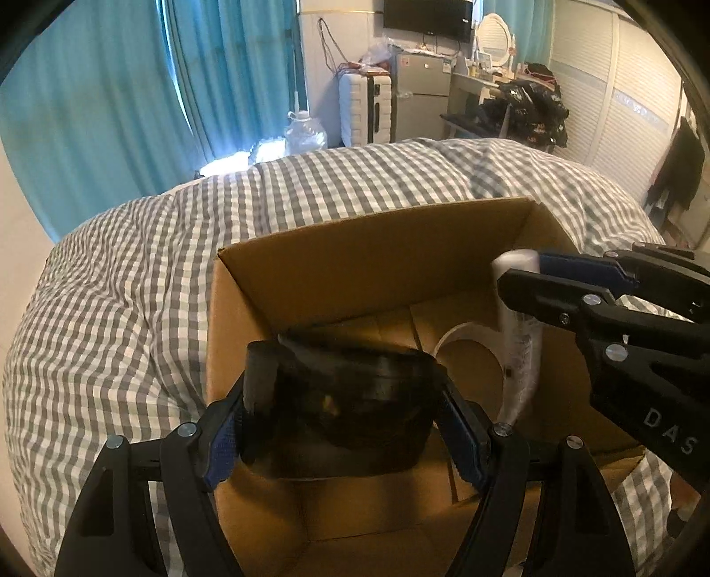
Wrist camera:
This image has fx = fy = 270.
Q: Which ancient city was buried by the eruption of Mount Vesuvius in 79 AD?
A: The Roman city of Pompeii was buried by that eruption.
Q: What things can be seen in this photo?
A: There is a cardboard box, checkered bedding, black grippers, a dark container, a white ring-shaped item, blue curtains, a suitcase, a mirror and a dark screen.
Q: In the actual world, the spot at pixel (519, 354) is how far from the dark jar at pixel (350, 408) in inches?
A: Approx. 3.7 in.
Q: Estimate the camera's range to the open cardboard box at pixel (376, 248). (Unit: inches)
A: Approx. 6.5 in.
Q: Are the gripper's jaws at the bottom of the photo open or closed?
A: They are partly open, with a dark object held between them.
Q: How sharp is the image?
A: Mostly clear, with motion blur on the held objects.
